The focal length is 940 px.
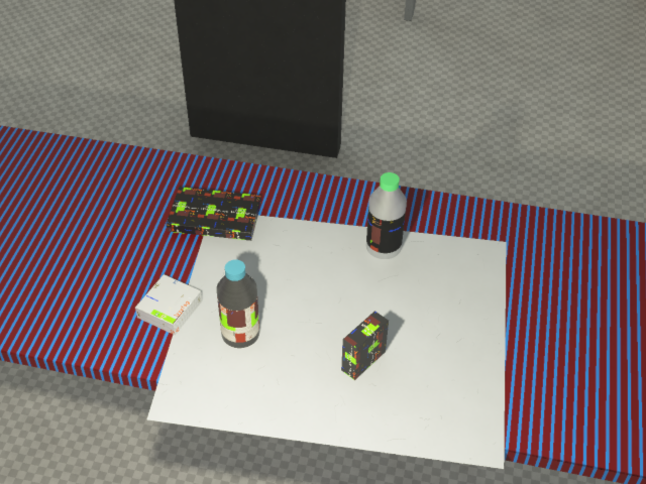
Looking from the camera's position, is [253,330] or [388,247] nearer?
[253,330]

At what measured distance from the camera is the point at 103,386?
2.50m

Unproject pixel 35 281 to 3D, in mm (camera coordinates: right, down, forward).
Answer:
(-478, 66, 1538)

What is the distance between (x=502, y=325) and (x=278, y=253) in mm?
388

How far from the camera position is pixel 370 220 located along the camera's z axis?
1.53m

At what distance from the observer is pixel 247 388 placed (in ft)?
4.60

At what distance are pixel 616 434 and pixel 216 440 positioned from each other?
1.27m

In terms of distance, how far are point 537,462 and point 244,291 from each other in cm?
48.4

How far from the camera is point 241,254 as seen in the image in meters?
1.58

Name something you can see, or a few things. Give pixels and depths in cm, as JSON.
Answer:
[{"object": "box", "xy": [214, 214], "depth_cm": 162.0}, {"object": "bottle", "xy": [238, 306], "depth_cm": 137.5}]

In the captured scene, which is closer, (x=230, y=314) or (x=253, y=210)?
(x=230, y=314)

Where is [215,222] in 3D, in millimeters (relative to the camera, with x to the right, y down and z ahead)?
(-185, -34, 1607)

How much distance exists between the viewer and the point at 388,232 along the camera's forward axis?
1.53 meters

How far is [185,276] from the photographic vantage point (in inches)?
61.02

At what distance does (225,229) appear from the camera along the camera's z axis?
159.6 centimetres

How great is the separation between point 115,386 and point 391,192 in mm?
1298

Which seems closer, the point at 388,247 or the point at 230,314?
the point at 230,314

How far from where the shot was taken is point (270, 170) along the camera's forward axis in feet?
5.67
